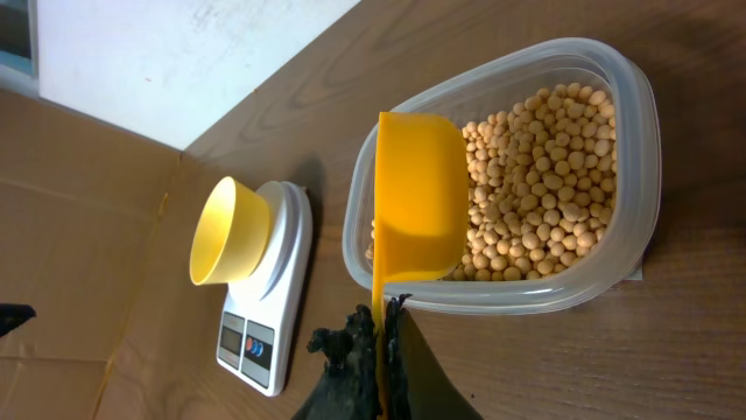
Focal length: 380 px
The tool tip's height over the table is 14cm.
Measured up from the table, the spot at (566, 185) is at 5cm.
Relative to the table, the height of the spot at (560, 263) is 5cm.
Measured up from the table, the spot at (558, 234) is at 5cm.
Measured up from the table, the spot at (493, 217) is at 5cm.
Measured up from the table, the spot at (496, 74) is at 7cm.
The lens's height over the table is 21cm.
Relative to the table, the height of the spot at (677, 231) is 0cm.
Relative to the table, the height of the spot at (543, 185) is 5cm.
